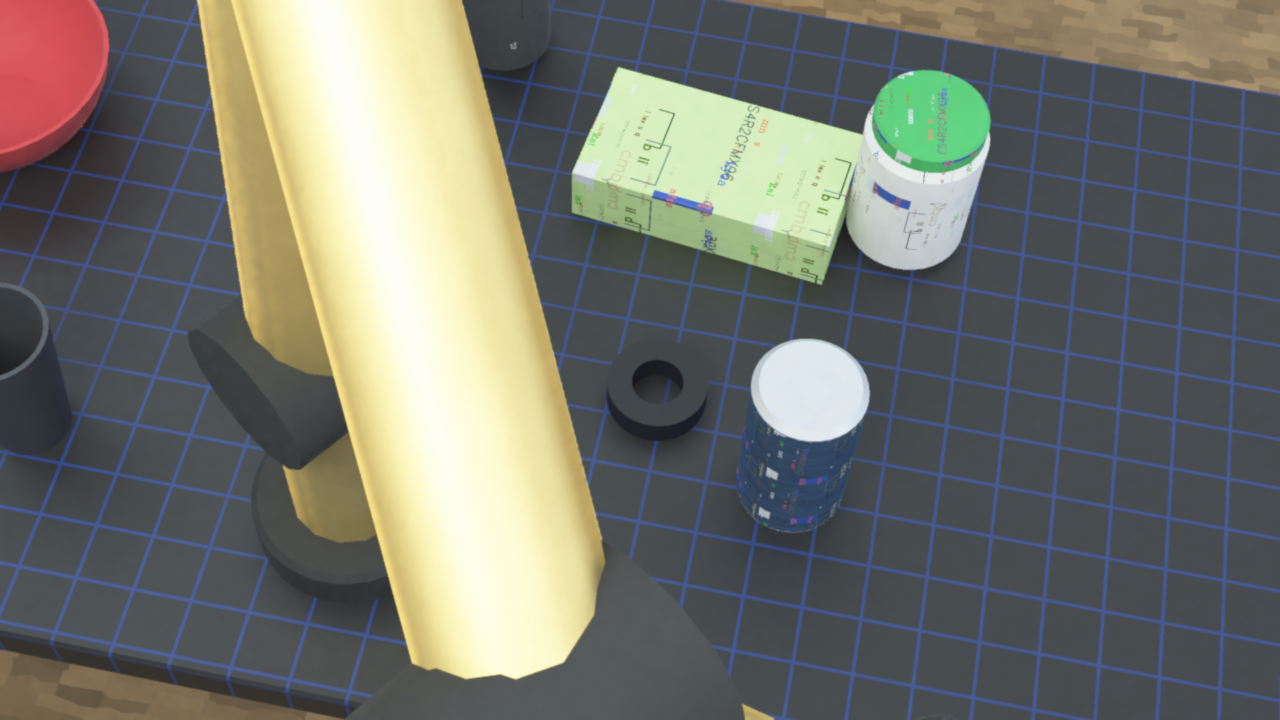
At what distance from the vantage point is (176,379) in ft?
3.847

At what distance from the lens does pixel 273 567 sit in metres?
1.103

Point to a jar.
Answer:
[918, 169]

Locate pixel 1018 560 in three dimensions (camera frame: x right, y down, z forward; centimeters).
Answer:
(22.7, 12.0, 112.6)

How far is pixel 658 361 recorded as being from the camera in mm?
1171

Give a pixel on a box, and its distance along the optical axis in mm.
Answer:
(717, 175), 1211 mm

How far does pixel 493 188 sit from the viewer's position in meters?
0.570

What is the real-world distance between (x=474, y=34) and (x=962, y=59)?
1.128 ft

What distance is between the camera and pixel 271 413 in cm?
91.4

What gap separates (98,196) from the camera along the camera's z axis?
1.243 metres

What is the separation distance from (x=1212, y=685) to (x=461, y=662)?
65.5 cm

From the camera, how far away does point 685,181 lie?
47.56 inches

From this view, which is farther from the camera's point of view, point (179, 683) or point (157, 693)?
point (157, 693)

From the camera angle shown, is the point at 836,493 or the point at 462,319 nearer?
the point at 462,319

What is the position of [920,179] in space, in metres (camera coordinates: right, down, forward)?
(0.171, -0.110, 1.145)

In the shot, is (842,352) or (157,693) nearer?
(842,352)

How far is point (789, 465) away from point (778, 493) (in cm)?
3.6

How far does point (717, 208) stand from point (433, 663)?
0.659 m

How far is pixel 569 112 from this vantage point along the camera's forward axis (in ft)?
4.237
